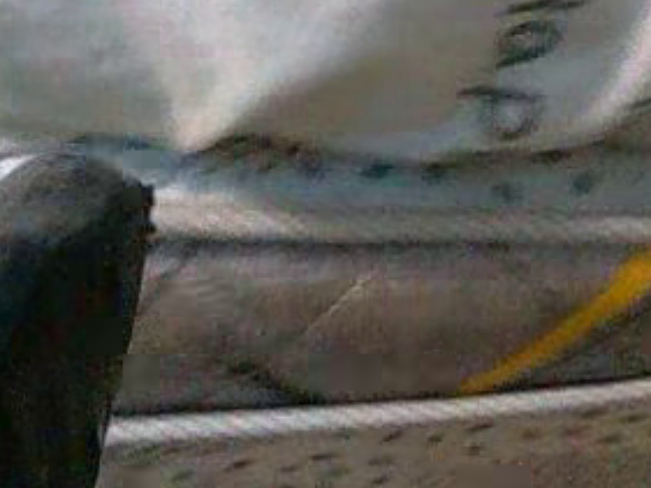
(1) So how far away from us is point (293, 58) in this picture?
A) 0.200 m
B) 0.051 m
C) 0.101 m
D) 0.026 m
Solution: A)
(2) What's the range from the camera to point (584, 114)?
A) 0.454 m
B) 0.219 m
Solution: B)
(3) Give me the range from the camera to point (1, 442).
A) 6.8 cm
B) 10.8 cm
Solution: A)
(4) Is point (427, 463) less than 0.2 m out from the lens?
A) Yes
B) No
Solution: B)
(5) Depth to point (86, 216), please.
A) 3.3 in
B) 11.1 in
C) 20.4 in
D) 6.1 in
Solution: A)
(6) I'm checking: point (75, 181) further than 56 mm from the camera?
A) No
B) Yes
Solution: B)
